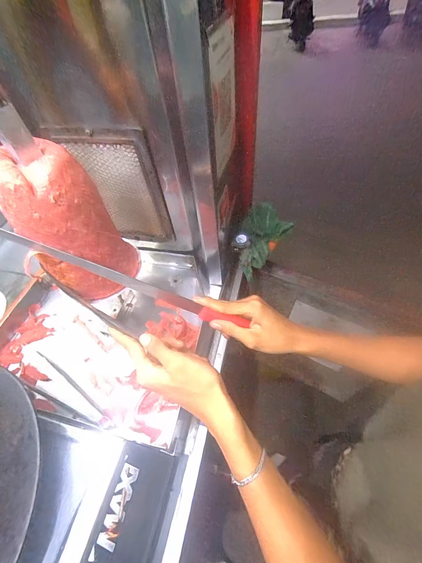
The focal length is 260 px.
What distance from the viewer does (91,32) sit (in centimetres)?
28.1

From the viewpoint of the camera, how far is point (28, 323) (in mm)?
513

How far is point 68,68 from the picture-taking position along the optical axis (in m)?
0.322

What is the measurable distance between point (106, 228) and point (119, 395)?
0.266 meters

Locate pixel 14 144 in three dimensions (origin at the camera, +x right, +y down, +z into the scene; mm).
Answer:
(-199, -138, 263)

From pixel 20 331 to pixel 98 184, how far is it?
1.059 feet

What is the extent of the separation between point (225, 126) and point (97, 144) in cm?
18.7

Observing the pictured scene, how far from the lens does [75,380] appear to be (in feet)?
1.462

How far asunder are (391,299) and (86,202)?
0.597m

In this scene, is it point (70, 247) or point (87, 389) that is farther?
point (87, 389)

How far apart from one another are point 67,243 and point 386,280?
0.604m

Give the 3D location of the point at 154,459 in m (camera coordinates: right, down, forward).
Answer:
(-0.074, 0.236, 0.343)

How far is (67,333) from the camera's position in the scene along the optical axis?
0.502 m

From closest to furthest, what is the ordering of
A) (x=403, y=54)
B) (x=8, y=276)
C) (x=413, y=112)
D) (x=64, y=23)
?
1. (x=64, y=23)
2. (x=403, y=54)
3. (x=413, y=112)
4. (x=8, y=276)

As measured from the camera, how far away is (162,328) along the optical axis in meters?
0.478

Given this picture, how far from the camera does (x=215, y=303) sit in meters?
0.389

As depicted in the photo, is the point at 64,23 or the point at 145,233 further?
the point at 145,233

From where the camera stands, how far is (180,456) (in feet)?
1.178

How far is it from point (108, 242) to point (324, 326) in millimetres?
586

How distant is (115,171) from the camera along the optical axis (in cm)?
40.9

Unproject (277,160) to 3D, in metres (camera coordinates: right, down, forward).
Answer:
(0.140, -0.253, 0.546)

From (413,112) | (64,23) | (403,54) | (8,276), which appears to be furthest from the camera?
(8,276)

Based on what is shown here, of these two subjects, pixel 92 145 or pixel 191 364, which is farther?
pixel 92 145
